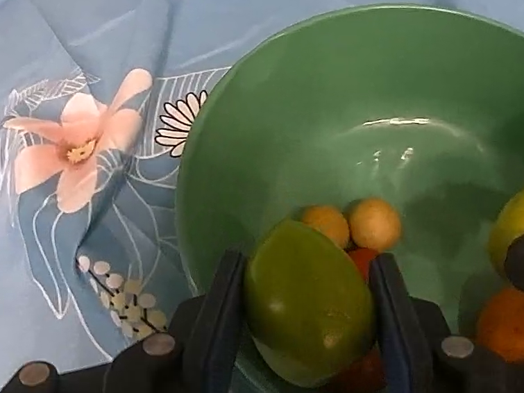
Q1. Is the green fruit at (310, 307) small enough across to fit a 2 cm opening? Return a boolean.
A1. False

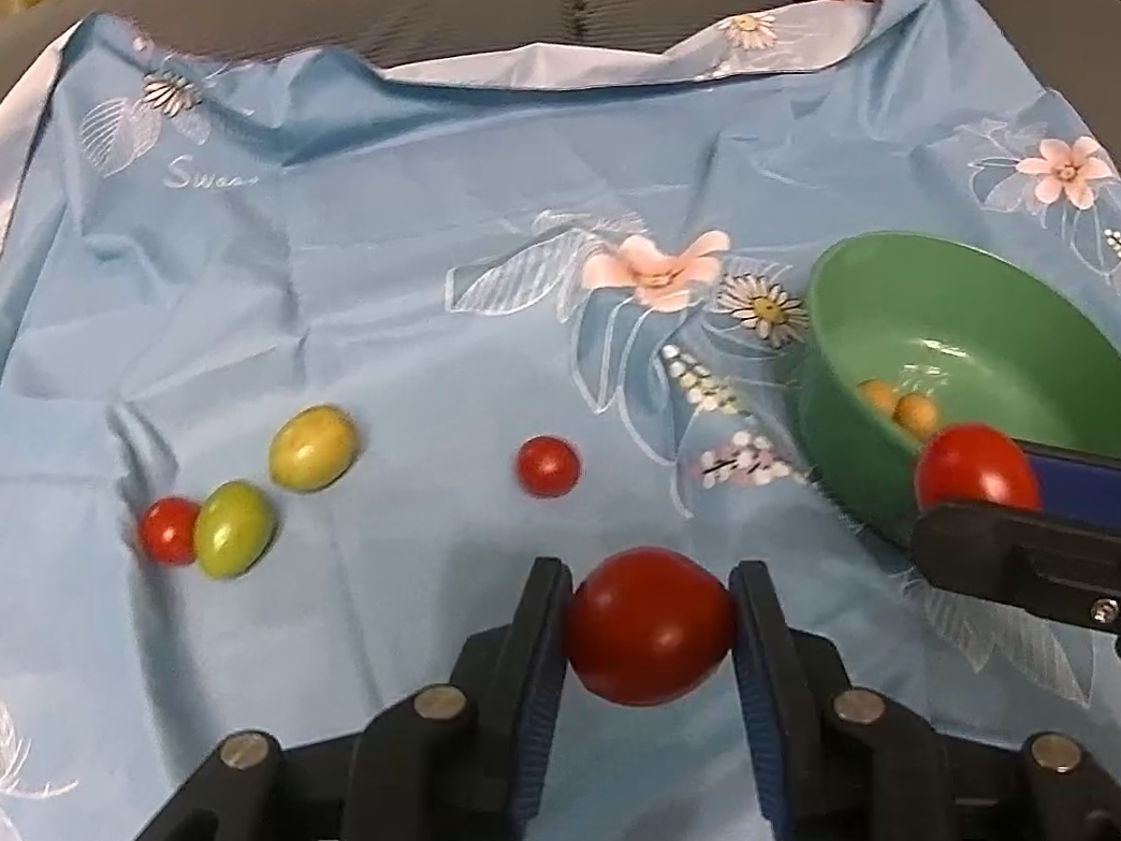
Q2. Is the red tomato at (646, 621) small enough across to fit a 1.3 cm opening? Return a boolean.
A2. False

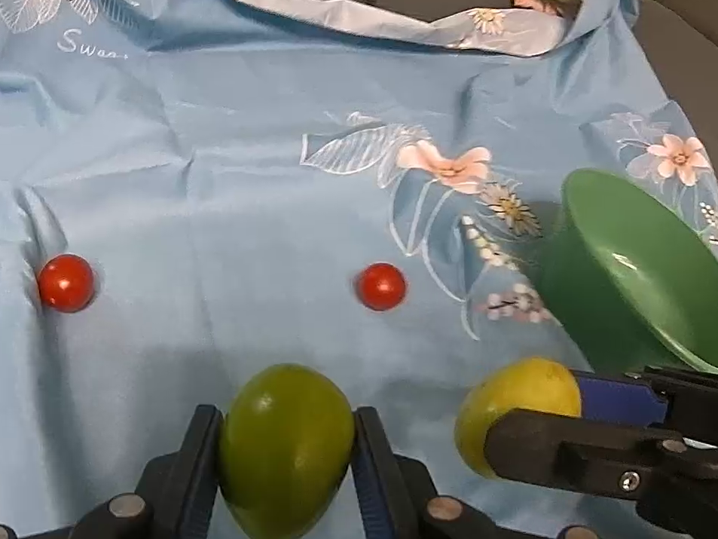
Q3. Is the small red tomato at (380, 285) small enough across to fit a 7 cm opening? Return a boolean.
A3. True

